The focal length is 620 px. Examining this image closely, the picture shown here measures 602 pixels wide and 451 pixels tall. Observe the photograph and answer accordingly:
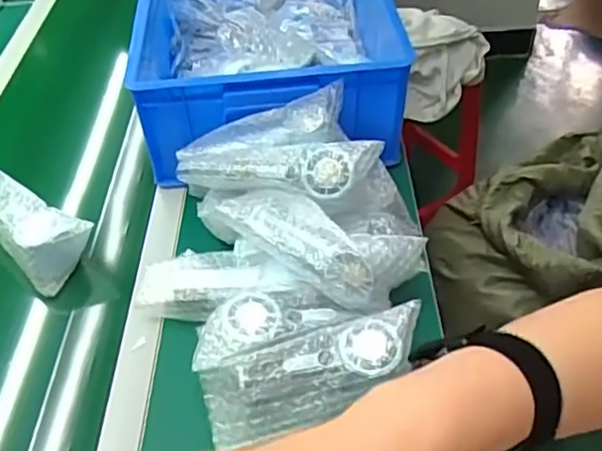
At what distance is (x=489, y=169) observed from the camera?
7.109 ft

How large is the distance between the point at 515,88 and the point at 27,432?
6.345 feet

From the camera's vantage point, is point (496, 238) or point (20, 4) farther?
point (20, 4)

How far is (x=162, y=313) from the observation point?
66.2 centimetres

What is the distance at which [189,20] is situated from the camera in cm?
98.8

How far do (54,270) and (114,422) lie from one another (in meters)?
0.193

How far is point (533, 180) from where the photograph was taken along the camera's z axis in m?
1.127

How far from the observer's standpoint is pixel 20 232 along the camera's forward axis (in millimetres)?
707

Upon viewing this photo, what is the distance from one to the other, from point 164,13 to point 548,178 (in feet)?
2.360

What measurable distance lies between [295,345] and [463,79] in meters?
0.901

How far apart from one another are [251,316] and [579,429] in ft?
1.039

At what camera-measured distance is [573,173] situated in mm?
1136

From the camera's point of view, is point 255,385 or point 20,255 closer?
point 255,385

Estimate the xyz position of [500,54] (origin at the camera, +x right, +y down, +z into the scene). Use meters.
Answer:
(0.686, -0.587, 2.177)

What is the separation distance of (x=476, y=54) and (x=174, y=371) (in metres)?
0.930

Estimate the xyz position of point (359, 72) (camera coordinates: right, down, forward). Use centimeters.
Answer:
(6.8, -17.9, 73.2)

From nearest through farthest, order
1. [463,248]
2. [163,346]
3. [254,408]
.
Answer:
[254,408]
[163,346]
[463,248]

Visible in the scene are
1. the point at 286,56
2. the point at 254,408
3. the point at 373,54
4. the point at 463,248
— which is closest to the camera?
the point at 254,408

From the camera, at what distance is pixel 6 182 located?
75.4 centimetres

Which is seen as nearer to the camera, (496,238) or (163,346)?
(163,346)

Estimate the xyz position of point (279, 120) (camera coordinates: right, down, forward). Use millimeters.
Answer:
(-25, -121, 714)

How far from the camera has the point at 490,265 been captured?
1069 mm

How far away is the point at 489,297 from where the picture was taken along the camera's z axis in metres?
1.059
